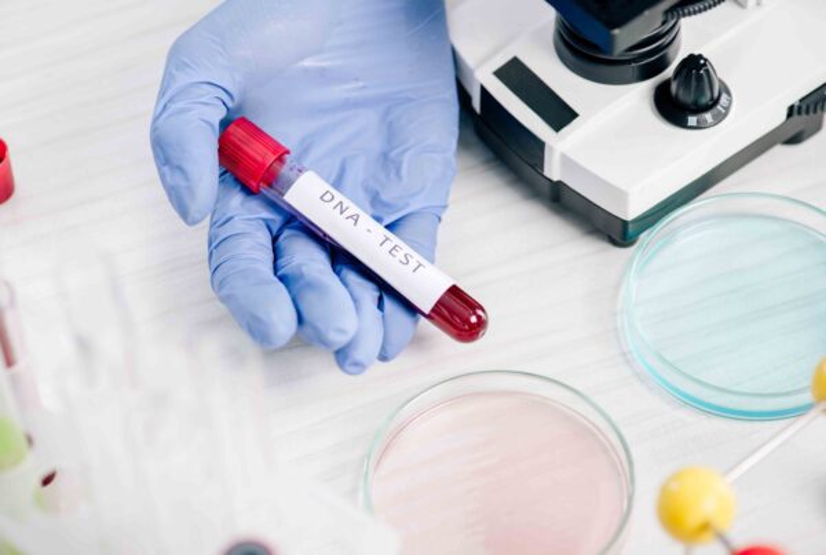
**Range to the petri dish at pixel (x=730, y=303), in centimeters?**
62.8

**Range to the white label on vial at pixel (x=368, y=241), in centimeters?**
62.3

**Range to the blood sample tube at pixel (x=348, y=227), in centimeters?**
62.5

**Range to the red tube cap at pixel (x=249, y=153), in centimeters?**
64.0

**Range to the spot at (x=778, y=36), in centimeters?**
65.0

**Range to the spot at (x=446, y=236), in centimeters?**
65.6

